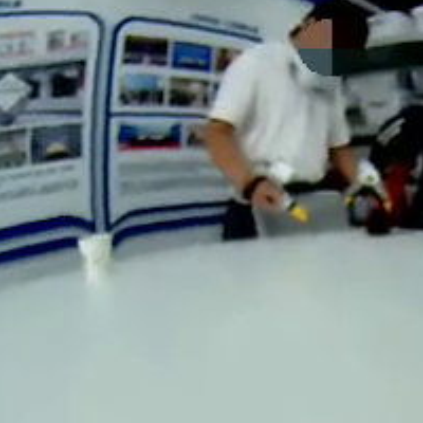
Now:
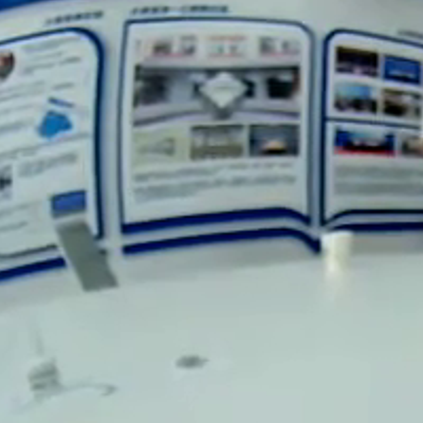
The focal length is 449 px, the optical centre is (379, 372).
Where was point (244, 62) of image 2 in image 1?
[31, 60]
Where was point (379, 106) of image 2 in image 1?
[165, 97]
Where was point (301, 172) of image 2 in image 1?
[84, 175]
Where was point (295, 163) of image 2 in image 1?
[78, 166]
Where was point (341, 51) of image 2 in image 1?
[130, 41]
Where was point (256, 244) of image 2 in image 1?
[41, 259]
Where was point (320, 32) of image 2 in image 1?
[110, 22]
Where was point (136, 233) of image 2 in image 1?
out of view
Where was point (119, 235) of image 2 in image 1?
out of view
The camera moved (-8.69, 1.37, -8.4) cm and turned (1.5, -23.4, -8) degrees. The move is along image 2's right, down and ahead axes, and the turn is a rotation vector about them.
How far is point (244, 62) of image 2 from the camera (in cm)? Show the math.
In image 1: (31, 60)
Lens distortion: too large to triangulate
Estimated depth ≈ 172.4 cm
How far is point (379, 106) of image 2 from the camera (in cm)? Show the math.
In image 1: (165, 97)
Lens distortion: too large to triangulate
Estimated depth ≈ 217.8 cm
